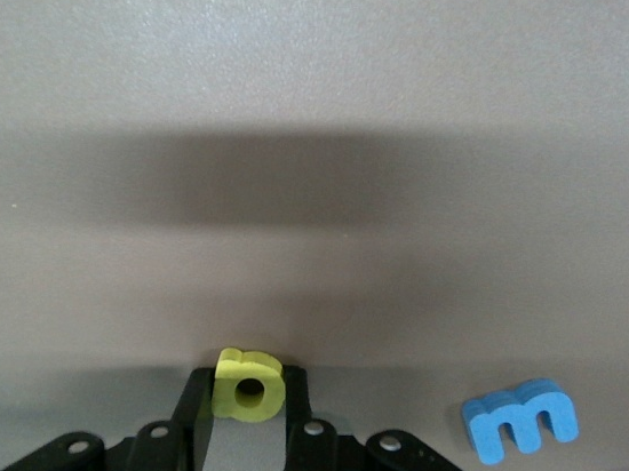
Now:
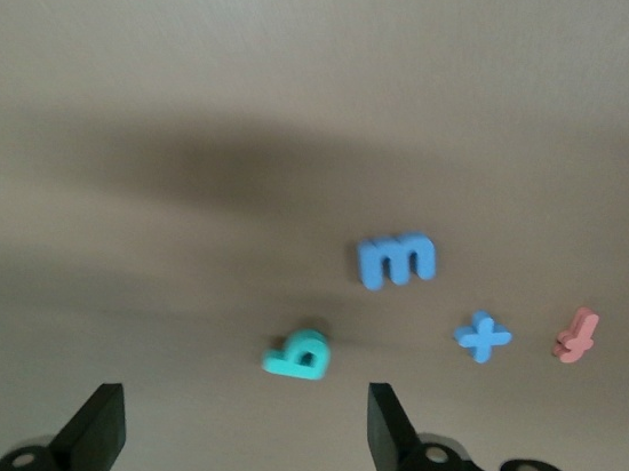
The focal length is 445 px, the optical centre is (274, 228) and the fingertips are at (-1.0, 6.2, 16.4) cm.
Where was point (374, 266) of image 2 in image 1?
[490, 437]
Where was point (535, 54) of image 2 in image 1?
out of view
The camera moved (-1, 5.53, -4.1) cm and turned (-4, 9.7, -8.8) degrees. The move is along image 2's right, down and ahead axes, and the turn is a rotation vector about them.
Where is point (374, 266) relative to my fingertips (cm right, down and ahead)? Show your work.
In image 1: (490, 437)
Lens distortion: small
Without the rotation = (490, 437) rotated by (4, -9.7, 8.8) degrees = (370, 412)
Shift in y = 412 - 266 = 146 px
Pixels from centre = 412 - 228 = 184 px
Depth = (focal length * move down - pixels from centre * move ahead) / shift = (445 * 5.53 - 184 * (-4.1)) / 146 = (2460.85 - (-754.4)) / 146 = 3215.25 / 146 = 22.0 cm
Right of the camera = (x - centre x) * depth / focal length = (374 - 274) * 22.0 / 445 = 4.9 cm
Down from the camera = (y - centre y) * depth / focal length = (266 - 228) * 22.0 / 445 = 1.9 cm
Offset = (right, down, depth) - fingertips = (4.9, 1.9, 22.0) - (-1.0, 6.2, 16.4) = (5.9, -4.3, 5.6) cm
Would the fingertips close on that exact spot? no
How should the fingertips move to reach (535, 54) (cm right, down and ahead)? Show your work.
In image 1: out of view, so can't triangulate
Depth ≈ 19.4 cm
Right of the camera ≈ 11.5 cm
Down from the camera ≈ -7.7 cm
Offset = (right, down, depth) - fingertips = (11.5, -7.7, 19.4) - (-1.0, 6.2, 16.4) = (12.5, -13.9, 3.0) cm
Would the fingertips close on that exact spot? no
